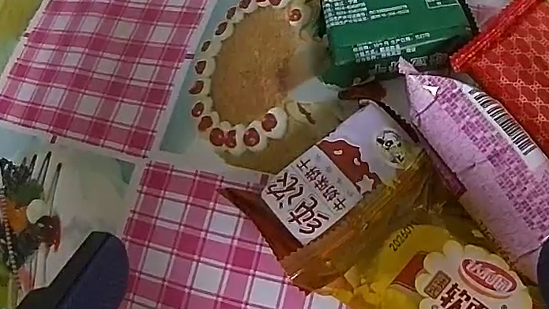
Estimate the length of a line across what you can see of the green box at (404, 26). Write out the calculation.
Physical span ≈ 7.2 cm
Edges: (327, 41), (471, 14)
Span in pixels = √((471 - 327)² + (41 - 14)²) = 147 px
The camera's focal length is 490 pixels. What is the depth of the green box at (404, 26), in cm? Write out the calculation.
Depth = focal length · physical span / span in pixels = 490 · 7.2 / 147 = 24.0 cm
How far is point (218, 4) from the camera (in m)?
0.28
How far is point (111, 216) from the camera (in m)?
0.22
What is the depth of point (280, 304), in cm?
19.2
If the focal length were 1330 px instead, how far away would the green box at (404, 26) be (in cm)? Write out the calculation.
Depth = focal length · physical span / span in pixels = 1330 · 7.2 / 147 = 65.1 cm
